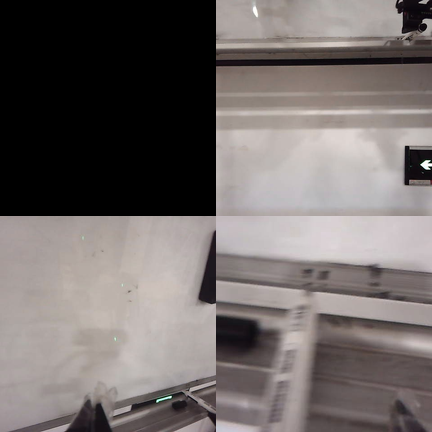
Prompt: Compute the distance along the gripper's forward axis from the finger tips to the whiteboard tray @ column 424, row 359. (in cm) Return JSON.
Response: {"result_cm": 4}

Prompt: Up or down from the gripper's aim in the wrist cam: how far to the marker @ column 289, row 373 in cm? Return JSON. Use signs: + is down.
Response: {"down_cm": -1}

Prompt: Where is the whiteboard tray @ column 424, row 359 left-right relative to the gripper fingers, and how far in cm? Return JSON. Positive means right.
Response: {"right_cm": 6}

